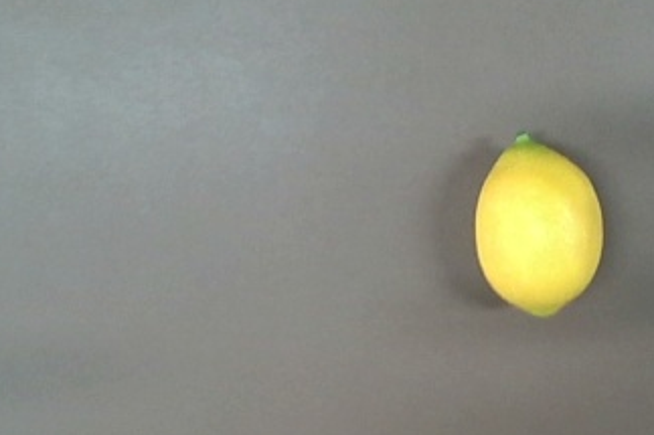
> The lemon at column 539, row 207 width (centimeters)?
7.0 cm.
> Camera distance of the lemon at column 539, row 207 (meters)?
0.383 m.
